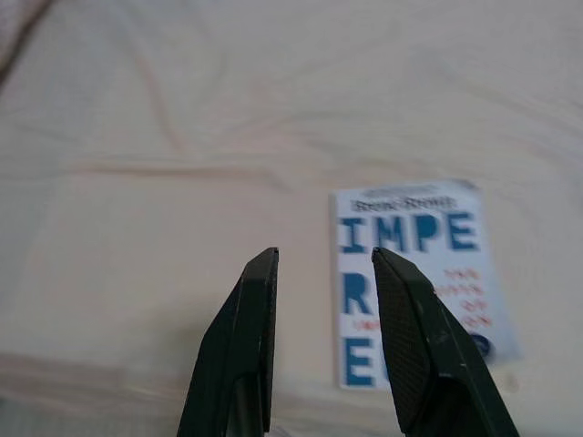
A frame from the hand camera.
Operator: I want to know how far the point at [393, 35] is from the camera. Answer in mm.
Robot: Roughly 550 millimetres.
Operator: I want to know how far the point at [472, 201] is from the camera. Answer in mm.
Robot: Roughly 373 millimetres.
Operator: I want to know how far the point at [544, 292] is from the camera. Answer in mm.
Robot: Roughly 358 millimetres.
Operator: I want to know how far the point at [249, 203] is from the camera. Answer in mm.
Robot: Roughly 408 millimetres.
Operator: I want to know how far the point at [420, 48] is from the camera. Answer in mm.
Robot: Roughly 536 millimetres.
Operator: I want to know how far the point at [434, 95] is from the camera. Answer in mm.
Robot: Roughly 490 millimetres.
